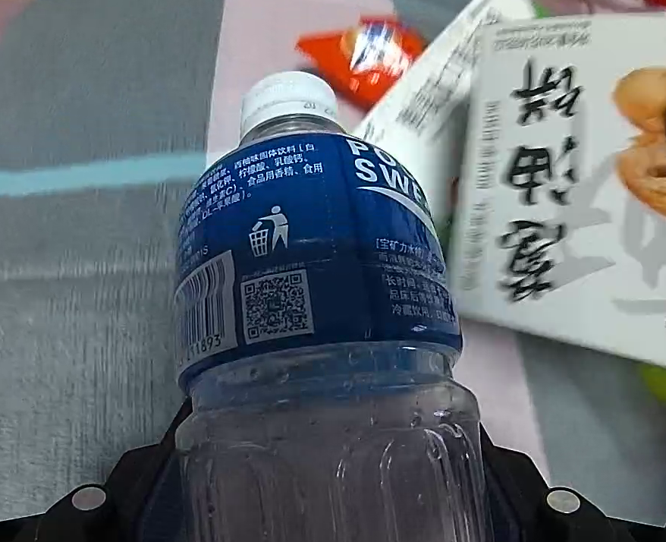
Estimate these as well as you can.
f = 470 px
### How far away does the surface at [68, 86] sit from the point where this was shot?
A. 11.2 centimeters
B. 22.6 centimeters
B.

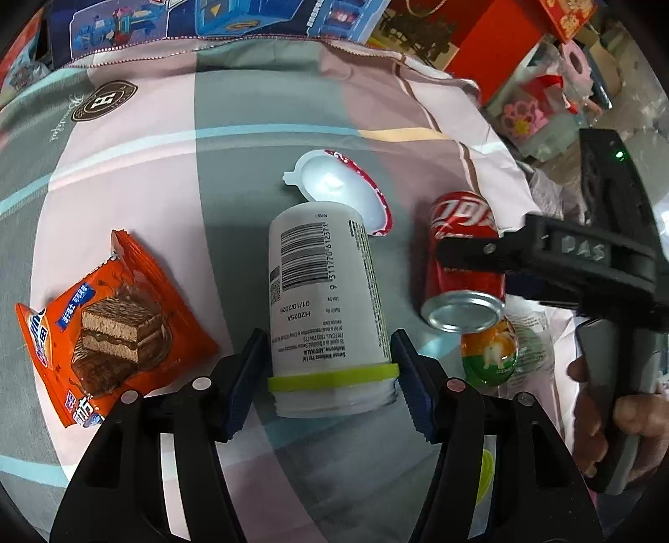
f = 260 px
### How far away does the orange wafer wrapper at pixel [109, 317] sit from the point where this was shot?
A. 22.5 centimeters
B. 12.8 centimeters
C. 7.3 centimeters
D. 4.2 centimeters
C.

